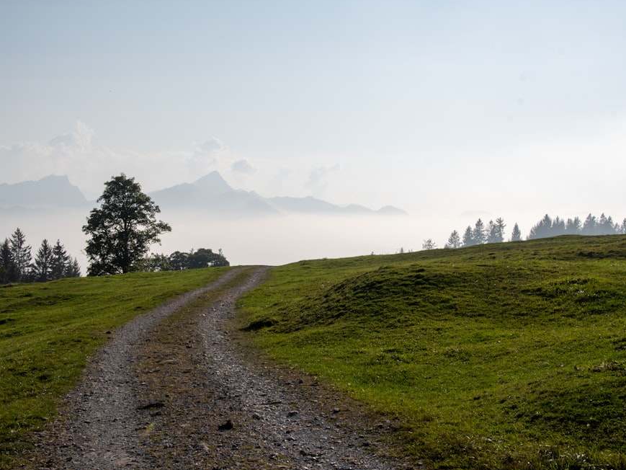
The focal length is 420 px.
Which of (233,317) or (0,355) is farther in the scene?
(233,317)

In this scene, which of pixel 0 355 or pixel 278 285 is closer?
pixel 0 355

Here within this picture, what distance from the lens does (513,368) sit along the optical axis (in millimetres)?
18761

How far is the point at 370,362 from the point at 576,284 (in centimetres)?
1729

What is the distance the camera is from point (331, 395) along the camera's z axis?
17.8 m

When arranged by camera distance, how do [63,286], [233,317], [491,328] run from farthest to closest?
[63,286] → [233,317] → [491,328]

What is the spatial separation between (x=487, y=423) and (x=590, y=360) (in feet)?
22.4

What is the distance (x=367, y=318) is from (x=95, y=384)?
57.5 feet

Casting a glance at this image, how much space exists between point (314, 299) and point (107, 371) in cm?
1987

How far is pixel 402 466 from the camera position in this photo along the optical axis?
468 inches

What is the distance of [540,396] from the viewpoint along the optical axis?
48.6ft

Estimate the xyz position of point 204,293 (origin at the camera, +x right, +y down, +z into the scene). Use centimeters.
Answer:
(-1310, 701, 4978)

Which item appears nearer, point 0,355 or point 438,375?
point 438,375

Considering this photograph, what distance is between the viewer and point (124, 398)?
1810cm

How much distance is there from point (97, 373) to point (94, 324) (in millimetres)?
14028

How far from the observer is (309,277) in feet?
192

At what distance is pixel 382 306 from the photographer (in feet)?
104

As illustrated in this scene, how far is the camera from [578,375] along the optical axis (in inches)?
622

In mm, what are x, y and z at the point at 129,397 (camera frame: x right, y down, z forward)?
(-8123, 7192, 18195)

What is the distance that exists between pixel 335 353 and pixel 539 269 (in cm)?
2128

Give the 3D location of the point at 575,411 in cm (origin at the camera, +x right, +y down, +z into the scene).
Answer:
(830, 561, 1341)

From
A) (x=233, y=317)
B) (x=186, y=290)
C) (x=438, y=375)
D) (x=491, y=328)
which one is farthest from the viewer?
(x=186, y=290)

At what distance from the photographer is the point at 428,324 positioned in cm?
2728
